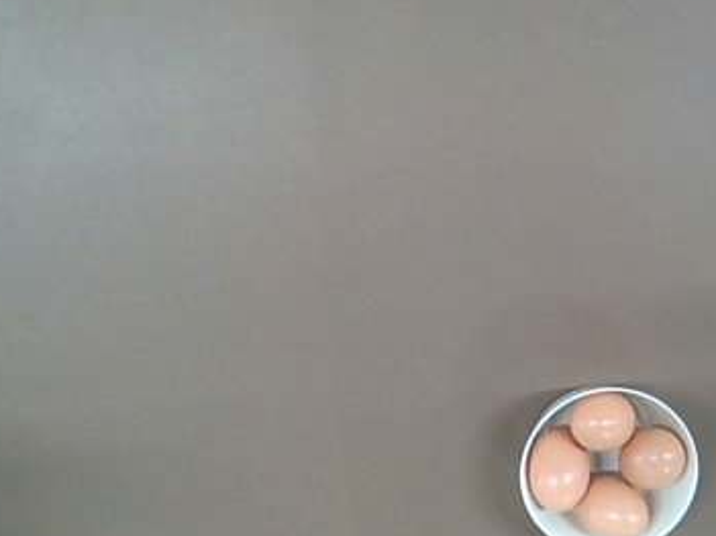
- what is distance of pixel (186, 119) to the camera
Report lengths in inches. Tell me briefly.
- From where the picture was taken, pixel (186, 119) is about 21.6 inches away.
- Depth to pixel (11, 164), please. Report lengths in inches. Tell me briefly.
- The range from the camera to pixel (11, 164) is 22.3 inches.
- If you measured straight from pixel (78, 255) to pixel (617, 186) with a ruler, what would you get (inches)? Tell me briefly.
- Pixel (617, 186) lies at a distance from pixel (78, 255) of about 14.6 inches.
